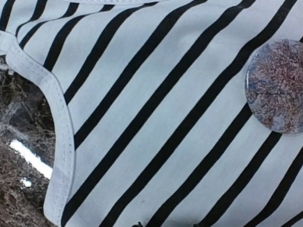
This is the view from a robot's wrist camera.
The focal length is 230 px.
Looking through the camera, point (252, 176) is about 3.8 in away.
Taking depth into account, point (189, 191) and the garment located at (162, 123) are 1.3 in apart.
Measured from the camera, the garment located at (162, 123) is 4.1 in away.
